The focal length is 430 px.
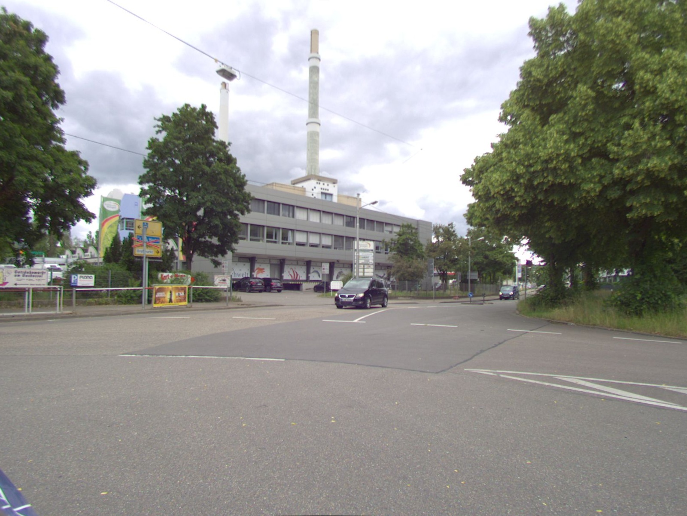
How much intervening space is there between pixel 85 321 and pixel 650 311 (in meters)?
19.4

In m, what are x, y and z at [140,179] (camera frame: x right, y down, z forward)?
(-11.62, -4.35, 24.03)

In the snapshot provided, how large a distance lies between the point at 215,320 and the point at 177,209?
1238 centimetres

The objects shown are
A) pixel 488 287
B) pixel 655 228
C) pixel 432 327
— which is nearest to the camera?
pixel 432 327

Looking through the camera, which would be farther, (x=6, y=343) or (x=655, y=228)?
(x=655, y=228)

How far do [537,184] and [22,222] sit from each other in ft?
72.6

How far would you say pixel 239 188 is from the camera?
1026 inches

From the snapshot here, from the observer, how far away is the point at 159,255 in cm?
2143

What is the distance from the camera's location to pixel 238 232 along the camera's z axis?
84.5 ft

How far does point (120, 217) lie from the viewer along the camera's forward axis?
114 ft

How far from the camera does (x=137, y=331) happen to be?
10.6m

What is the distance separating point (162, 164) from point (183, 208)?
268 cm

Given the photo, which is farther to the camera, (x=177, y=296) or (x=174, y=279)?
(x=174, y=279)

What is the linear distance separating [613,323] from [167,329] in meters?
14.9

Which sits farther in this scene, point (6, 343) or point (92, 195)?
point (92, 195)

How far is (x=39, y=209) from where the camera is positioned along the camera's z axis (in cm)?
2200

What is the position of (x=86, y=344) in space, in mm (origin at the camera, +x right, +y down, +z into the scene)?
(-5286, 1716, 8595)

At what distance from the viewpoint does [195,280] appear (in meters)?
24.1

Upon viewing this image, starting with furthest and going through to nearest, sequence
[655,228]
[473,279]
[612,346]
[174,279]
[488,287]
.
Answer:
[488,287] → [473,279] → [174,279] → [655,228] → [612,346]

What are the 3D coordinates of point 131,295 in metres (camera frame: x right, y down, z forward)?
(-10.38, 1.77, 20.53)

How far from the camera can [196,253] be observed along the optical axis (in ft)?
87.5

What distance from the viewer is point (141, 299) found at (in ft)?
69.4

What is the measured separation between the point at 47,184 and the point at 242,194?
445 inches
